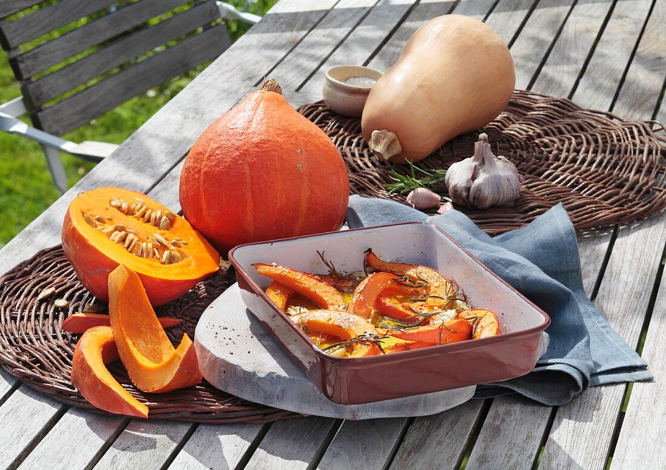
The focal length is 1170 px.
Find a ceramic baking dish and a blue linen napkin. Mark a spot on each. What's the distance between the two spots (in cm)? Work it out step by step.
Ceramic baking dish: pixel (397, 364), depth ≈ 91.5 cm
Blue linen napkin: pixel (544, 286), depth ≈ 109.2 cm
Offset across the image ≈ 15.6 cm
Depth offset = 109.2 - 91.5 = 17.7 cm
Total distance = sqrt(offset across the image^2 + depth offset^2) = sqrt(15.6^2 + 17.7^2) = 23.6 cm
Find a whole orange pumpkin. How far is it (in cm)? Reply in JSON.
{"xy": [262, 175], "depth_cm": 117.0}
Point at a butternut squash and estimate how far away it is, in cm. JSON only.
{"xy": [438, 88], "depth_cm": 141.7}
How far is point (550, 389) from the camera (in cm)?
102.5
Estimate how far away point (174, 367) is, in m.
1.017
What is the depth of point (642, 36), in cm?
173.3
